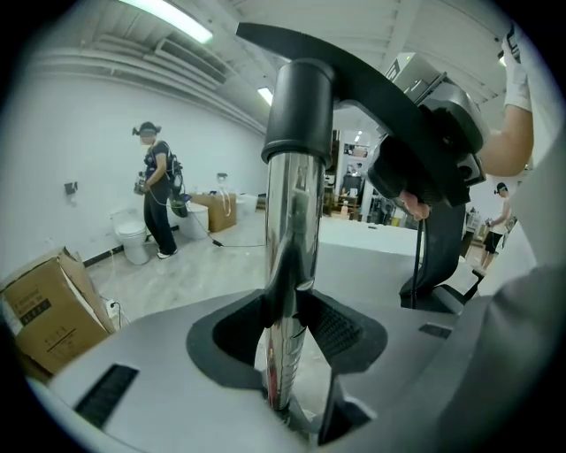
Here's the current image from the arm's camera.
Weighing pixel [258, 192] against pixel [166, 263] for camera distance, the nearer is pixel [166, 263].
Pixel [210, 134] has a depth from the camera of 234 cm.
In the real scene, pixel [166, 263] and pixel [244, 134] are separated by 372 cm, point to point.
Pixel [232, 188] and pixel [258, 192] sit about 139 cm from each other.
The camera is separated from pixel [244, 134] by 333 cm.
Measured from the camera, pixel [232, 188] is 335 cm away.
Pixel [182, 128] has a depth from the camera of 173 cm.
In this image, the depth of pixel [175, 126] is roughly 159 cm.
